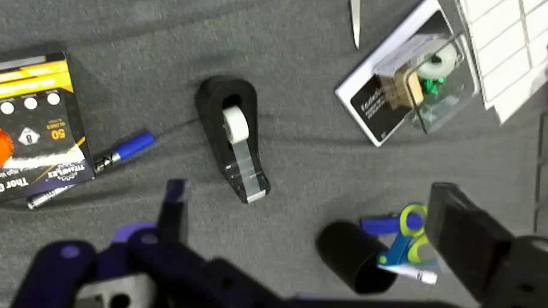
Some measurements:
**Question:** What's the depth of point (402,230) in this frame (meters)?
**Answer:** It's 0.682 m away.

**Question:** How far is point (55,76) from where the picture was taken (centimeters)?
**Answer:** Looks like 41.5 cm.

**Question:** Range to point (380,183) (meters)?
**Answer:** It's 0.743 m away.

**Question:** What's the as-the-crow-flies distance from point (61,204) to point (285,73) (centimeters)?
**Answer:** 32.7 cm

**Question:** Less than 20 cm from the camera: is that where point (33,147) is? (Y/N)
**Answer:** N

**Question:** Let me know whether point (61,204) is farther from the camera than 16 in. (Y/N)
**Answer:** Y

